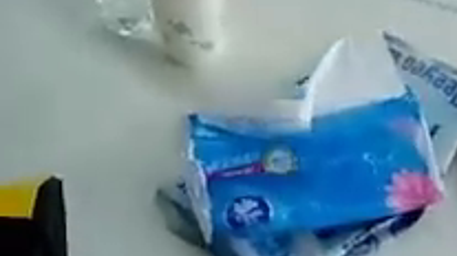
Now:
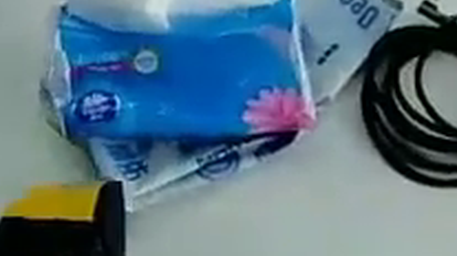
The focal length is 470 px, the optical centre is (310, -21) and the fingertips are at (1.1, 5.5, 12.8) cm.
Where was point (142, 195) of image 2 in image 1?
out of view
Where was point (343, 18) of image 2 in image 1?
[438, 100]
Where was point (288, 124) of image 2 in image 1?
[423, 202]
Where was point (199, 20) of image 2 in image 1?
[335, 120]
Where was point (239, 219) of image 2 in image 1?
out of view
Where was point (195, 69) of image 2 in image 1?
[333, 164]
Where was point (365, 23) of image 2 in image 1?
out of view
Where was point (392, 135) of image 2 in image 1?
out of view
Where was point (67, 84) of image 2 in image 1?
[205, 193]
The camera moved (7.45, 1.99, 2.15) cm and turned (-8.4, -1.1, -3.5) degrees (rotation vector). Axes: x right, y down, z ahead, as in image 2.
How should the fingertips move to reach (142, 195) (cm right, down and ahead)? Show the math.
Match in image 1: out of view, so can't triangulate
Depth by eye ≈ 21.1 cm
Right of the camera ≈ -8.6 cm
Down from the camera ≈ 11.1 cm
Offset = (right, down, depth) - fingertips = (-8.6, 11.1, 21.1) - (1.1, 5.5, 12.8) = (-9.7, 5.6, 8.3) cm
Would the fingertips close on that exact spot? no
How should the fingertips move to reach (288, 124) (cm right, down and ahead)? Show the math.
Match in image 1: (423, 202)
Lens distortion: too large to triangulate
Depth by eye ≈ 23.8 cm
Right of the camera ≈ -1.2 cm
Down from the camera ≈ 7.6 cm
Offset = (right, down, depth) - fingertips = (-1.2, 7.6, 23.8) - (1.1, 5.5, 12.8) = (-2.3, 2.1, 11.0) cm
Would the fingertips close on that exact spot? no
